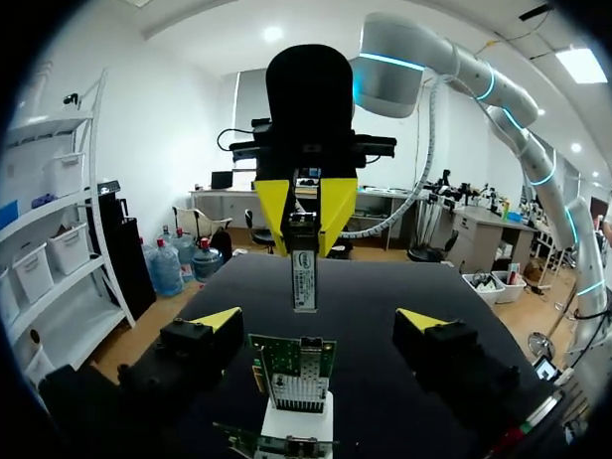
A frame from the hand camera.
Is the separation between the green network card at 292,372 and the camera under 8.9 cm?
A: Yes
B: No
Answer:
B
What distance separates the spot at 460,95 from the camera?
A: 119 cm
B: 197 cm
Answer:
B
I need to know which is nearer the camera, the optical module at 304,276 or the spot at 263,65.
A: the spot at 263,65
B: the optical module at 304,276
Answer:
B
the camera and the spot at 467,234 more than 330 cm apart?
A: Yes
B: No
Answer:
B
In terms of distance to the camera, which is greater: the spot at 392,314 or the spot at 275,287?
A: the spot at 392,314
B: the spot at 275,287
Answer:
B
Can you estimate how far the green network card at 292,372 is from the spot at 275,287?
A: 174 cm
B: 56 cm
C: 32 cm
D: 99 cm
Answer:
C
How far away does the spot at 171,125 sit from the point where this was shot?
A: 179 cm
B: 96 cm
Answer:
A
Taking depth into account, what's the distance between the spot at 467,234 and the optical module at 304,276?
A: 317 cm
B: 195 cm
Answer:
B
